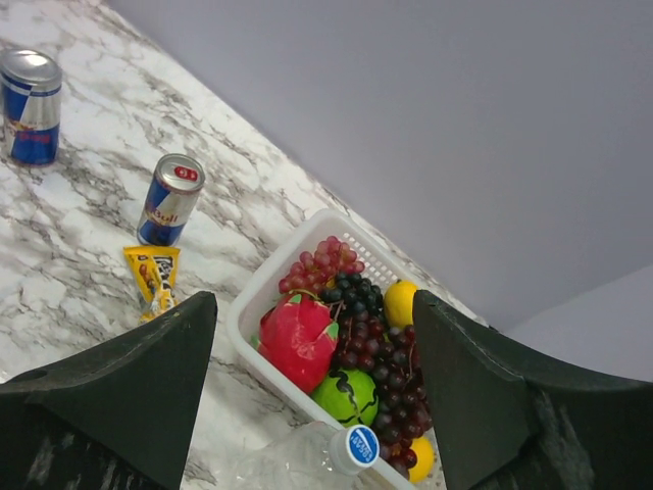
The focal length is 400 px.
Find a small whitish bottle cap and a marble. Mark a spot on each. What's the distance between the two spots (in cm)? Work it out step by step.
Small whitish bottle cap: at (352, 444), depth ≈ 28.6 cm
Marble: at (135, 107), depth ≈ 62.0 cm
Offset in the image plane ≈ 48.1 cm
Depth offset = 62.0 − 28.6 = 33.4 cm
Total distance = √(offset in the image plane² + depth offset²) = √(48.1² + 33.4²) = 58.6 cm
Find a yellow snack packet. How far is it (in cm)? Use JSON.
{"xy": [153, 264], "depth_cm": 47.0}
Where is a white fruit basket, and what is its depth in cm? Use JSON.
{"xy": [259, 295], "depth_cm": 45.5}
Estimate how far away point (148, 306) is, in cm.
44.5
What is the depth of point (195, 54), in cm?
71.1
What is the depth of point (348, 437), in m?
0.288
